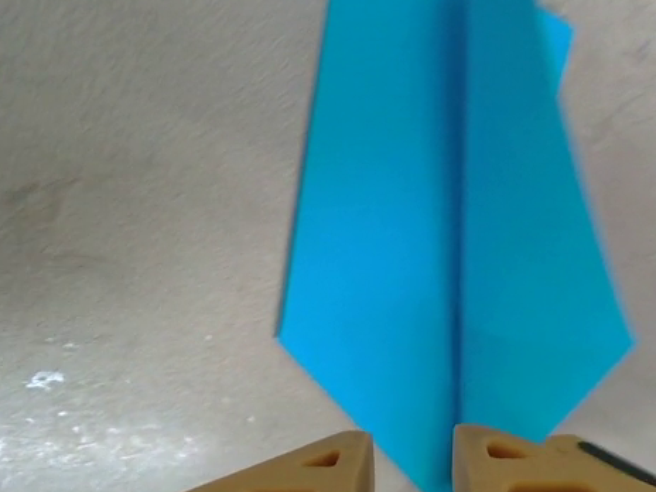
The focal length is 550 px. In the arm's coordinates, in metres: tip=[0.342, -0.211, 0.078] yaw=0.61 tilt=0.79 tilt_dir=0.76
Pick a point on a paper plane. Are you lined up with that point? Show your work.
Paper plane: pixel (438, 225)
Going straight down, the gripper lands at: (237, 332)
Gap right in the image ≈ 0.066 m
Gap up in the image ≈ 0.014 m
Image right, in the arm's axes = (cos(yaw), sin(yaw)) = (cos(0.61), sin(0.61)) = (0.820, 0.573)
Image up, in the arm's axes = (-sin(yaw), cos(yaw)) = (-0.573, 0.820)
Move = gap right · image right + gap up · image up = 0.066 · (0.820, 0.573) + 0.014 · (-0.573, 0.820) = (0.046, 0.049) m
Goal = tip + move = (0.342, -0.211) + (0.046, 0.049) = (0.388, -0.162) m
Length of the move = √(0.046² + 0.049²) = 0.067 m
Lined up (within 0.02 m)? 0.067 ≥ 0.02, so no
